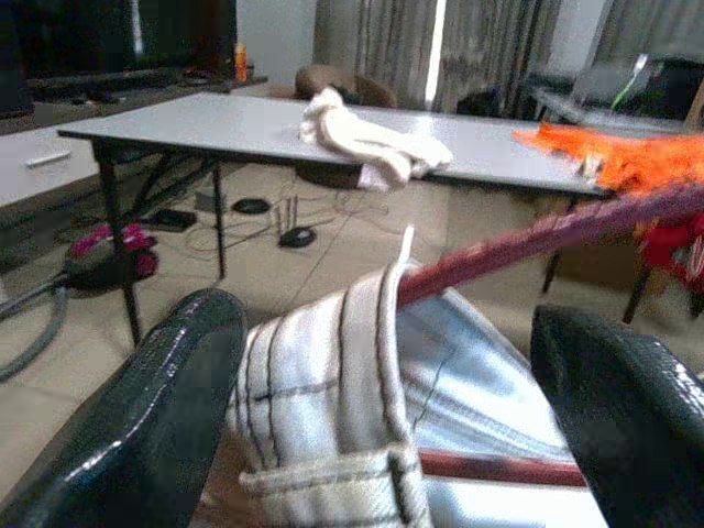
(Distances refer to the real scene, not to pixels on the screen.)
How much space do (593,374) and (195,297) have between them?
7.6cm

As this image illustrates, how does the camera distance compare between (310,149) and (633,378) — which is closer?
(633,378)

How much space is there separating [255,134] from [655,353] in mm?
978

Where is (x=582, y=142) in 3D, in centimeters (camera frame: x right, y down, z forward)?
(53.6, -28.2, 104.9)

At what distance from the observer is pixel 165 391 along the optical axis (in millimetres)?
64

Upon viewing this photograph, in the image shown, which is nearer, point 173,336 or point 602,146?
point 173,336

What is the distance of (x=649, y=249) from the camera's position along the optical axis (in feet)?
2.78

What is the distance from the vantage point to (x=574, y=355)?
0.280 ft

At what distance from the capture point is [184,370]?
6.9 centimetres

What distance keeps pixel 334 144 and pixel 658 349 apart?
835mm

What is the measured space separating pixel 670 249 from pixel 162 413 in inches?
38.81

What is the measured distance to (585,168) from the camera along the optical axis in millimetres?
889

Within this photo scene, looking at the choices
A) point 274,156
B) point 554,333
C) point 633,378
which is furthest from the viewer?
point 274,156

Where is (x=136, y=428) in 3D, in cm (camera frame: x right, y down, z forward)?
(-2.9, 2.2, 5.9)

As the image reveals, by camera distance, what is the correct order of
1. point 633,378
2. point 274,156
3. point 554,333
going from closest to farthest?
point 633,378, point 554,333, point 274,156

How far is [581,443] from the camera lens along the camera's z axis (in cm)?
8.2

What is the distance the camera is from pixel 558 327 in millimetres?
91

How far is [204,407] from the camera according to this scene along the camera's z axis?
0.08 meters

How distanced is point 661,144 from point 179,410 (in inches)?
44.13

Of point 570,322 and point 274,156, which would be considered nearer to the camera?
point 570,322

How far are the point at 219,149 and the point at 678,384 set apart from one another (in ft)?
2.88

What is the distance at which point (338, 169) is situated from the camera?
854 millimetres

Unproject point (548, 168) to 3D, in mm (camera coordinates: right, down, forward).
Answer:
(394, -190, 908)
